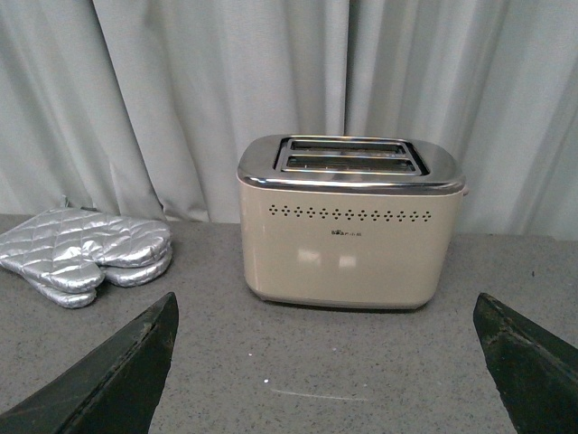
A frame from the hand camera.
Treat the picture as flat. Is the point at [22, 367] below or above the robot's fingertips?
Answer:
Below.
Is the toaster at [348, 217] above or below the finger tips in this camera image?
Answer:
Above.
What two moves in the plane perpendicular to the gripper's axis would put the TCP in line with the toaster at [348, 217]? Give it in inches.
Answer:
Right 2.1 inches, down 4.6 inches.
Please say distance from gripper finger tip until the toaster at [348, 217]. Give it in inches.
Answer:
11.3 inches.
